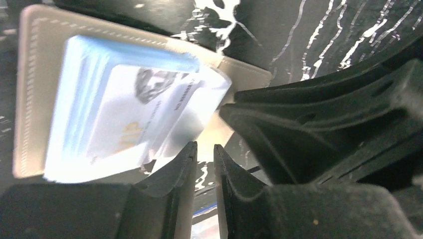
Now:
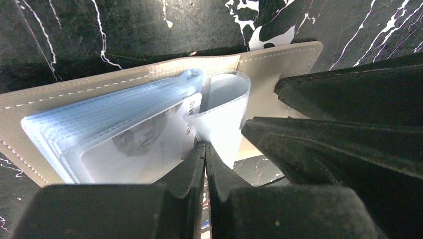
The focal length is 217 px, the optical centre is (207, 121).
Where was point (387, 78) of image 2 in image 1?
moved
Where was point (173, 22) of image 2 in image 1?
out of view
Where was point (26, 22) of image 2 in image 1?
out of view
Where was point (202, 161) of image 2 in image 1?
on the gripper
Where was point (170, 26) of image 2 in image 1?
out of view
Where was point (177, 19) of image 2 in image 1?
out of view
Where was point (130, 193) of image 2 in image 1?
on the gripper
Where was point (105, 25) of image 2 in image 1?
out of view
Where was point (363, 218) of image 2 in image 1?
on the gripper
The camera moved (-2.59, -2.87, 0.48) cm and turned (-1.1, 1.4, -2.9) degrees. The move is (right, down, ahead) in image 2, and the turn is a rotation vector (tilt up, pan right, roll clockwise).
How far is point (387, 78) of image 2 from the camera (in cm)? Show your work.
Match in image 1: it moved, so can't triangulate
Estimated depth ≈ 9.2 cm
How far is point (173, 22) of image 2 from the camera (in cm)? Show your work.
Match in image 1: out of view, so can't triangulate
Estimated depth ≈ 8.1 cm
